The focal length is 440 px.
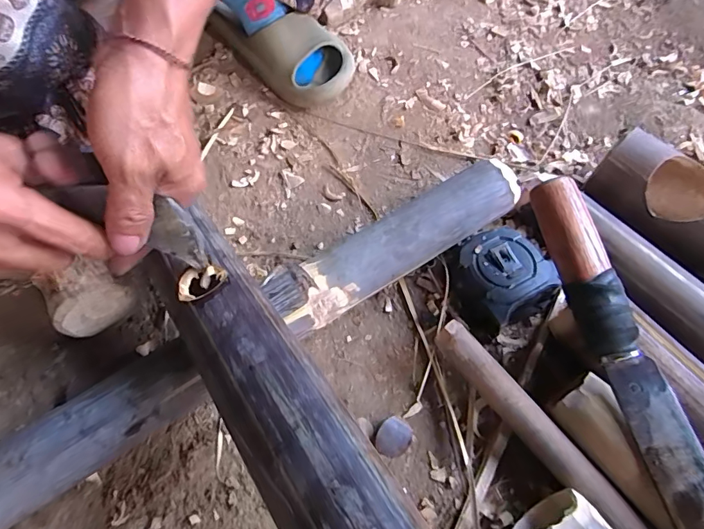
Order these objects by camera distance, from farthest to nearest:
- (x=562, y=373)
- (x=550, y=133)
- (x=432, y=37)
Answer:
1. (x=432, y=37)
2. (x=550, y=133)
3. (x=562, y=373)

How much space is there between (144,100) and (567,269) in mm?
296

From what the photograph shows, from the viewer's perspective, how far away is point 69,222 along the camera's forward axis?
0.251 meters

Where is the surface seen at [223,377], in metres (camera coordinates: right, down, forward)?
(-0.075, 0.066, 0.262)

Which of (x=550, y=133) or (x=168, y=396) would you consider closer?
(x=168, y=396)

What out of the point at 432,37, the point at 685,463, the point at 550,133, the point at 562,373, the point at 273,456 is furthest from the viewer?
the point at 432,37

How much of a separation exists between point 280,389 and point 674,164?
44.3cm

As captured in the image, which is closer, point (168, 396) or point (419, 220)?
point (168, 396)

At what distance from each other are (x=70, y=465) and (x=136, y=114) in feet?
0.802

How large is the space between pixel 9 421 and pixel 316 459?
306 millimetres

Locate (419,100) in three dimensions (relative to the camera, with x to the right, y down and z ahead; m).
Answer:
(0.084, -0.203, 0.539)

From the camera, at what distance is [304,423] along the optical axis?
0.763 ft

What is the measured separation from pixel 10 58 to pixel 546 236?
0.352 m

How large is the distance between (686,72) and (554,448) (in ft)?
1.719

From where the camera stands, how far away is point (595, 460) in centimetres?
31.5

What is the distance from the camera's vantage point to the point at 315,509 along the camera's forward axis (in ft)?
0.686

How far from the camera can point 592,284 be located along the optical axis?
0.306 metres

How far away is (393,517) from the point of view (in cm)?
20.6

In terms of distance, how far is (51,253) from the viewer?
0.845 feet

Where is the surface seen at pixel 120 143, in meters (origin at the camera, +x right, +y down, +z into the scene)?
(-0.121, -0.064, 0.232)

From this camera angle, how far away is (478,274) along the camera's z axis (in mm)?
381

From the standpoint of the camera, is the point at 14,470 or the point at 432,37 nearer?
the point at 14,470

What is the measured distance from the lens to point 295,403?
0.788 feet
